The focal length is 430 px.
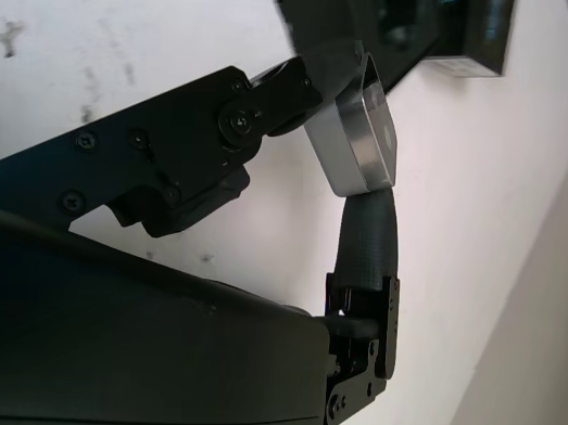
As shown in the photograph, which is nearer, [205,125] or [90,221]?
[205,125]

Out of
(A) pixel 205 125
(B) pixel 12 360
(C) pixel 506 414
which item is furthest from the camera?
(C) pixel 506 414

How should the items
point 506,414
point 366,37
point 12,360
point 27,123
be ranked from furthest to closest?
1. point 506,414
2. point 366,37
3. point 27,123
4. point 12,360

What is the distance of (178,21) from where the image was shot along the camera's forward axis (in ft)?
0.562

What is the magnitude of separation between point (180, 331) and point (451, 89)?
14.32 inches

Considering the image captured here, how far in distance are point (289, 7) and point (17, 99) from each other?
12.5 centimetres

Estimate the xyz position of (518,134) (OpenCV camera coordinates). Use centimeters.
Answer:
(29.9, -9.9, 53.3)

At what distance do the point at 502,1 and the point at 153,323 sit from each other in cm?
35.8

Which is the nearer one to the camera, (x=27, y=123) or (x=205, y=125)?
(x=205, y=125)

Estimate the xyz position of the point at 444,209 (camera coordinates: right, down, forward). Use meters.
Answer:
(0.152, -0.003, 0.399)

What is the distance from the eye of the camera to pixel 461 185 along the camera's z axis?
0.418 m

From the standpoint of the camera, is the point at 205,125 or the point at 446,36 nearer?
the point at 205,125

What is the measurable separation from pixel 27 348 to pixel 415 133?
31.8 cm

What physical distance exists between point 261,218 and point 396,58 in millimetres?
113

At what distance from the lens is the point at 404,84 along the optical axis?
30.6cm

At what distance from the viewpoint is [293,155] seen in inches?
9.12

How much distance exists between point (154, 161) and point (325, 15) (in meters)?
0.147

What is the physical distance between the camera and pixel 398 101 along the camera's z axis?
30.2cm

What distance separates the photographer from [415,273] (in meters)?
0.381

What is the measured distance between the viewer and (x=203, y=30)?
180 millimetres

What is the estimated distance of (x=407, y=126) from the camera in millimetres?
318

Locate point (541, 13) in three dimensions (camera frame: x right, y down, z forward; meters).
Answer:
(0.318, -0.246, 0.515)

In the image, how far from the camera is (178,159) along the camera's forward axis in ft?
0.273
